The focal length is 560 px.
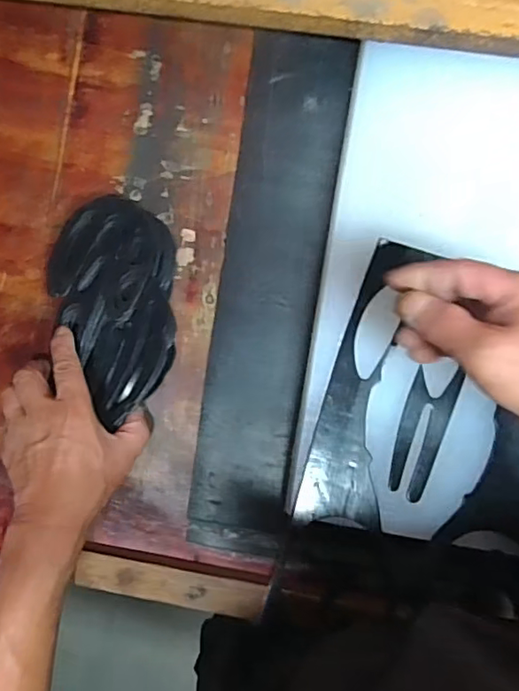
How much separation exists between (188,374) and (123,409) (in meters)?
0.070

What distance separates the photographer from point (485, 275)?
369 mm

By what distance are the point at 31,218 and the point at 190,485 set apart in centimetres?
29.0

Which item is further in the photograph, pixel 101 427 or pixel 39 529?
pixel 101 427

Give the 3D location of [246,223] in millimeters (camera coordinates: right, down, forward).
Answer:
(-14, -109, 511)

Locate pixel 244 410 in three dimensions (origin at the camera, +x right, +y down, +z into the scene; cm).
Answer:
(-1.5, 6.0, 51.0)

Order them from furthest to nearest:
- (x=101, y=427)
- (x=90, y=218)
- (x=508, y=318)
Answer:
(x=90, y=218), (x=101, y=427), (x=508, y=318)

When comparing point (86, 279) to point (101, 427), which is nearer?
point (101, 427)

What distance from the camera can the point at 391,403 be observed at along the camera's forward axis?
0.482 metres

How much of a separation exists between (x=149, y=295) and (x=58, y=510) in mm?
198

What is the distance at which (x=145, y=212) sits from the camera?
494mm

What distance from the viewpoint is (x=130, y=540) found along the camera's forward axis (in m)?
0.502

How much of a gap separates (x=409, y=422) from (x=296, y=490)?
0.362 ft

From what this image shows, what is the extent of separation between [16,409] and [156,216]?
0.699 ft

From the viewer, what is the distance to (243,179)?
51.5 centimetres

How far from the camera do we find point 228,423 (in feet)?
1.669

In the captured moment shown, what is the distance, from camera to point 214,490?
0.501m

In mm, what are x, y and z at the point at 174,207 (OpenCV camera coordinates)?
(-79, -125, 511)

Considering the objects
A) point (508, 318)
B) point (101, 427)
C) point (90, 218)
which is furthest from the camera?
point (90, 218)

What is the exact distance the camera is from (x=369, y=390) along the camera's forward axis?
1.579ft

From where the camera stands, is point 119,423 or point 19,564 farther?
point 119,423

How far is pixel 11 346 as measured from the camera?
49.3cm

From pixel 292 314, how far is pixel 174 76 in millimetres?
244
